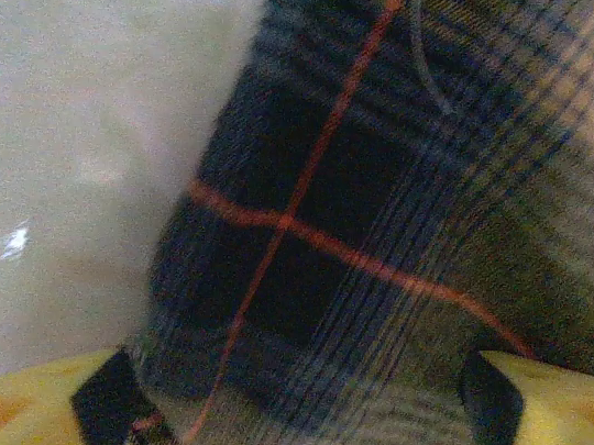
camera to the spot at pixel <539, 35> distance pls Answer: It's roughly 7.8 cm from the lens.
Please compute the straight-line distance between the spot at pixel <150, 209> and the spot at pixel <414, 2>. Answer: They're about 6.2 cm apart.
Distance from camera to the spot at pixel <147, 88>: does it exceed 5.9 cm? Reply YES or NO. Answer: YES
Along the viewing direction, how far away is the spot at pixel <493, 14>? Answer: I'd estimate 7.6 cm.
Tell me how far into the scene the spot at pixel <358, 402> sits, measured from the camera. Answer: 9.7 cm or so.
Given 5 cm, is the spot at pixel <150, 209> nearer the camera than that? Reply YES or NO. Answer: NO
